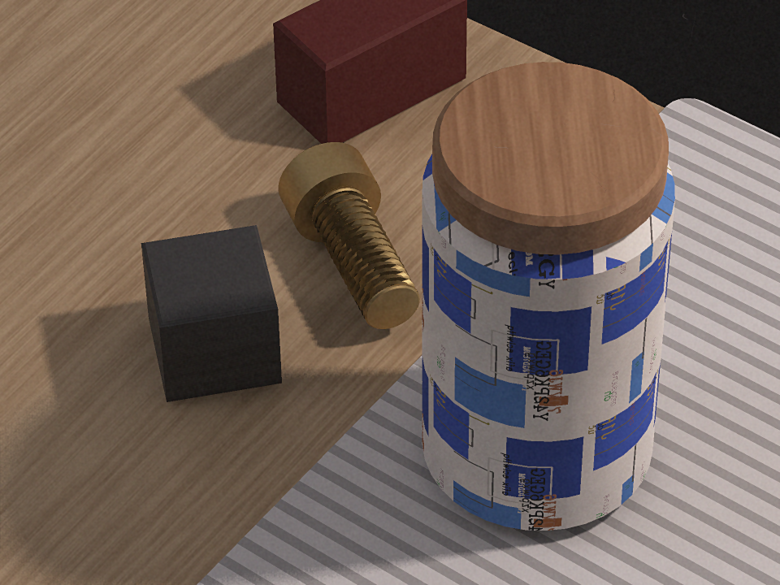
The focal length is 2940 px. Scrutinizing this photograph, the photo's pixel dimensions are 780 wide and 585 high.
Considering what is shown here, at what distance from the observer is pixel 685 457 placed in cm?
92.4

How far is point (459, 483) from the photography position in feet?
2.940

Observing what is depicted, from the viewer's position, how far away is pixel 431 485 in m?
0.917

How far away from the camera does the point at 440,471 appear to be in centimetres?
90.2

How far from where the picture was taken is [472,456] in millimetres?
882

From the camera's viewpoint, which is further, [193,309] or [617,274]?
[193,309]

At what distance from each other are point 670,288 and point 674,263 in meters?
0.012

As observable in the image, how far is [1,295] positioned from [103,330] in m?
0.039

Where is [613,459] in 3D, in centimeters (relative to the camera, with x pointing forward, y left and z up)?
(88.3, -6.7, -5.0)

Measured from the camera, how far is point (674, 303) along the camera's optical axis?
3.179 feet

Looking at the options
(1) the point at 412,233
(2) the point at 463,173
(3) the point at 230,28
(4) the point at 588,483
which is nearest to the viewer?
(2) the point at 463,173

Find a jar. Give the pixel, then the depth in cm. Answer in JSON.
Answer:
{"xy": [543, 293], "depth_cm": 82.0}

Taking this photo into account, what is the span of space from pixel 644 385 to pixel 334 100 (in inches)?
7.43

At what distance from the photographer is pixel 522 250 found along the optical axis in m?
0.813

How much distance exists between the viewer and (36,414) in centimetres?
94.1

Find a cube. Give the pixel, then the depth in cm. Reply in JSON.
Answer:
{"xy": [212, 313], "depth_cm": 91.9}

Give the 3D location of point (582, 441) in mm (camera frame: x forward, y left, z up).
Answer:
(869, -57, -44)

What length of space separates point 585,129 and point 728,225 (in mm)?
178

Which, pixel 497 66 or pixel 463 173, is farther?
pixel 497 66
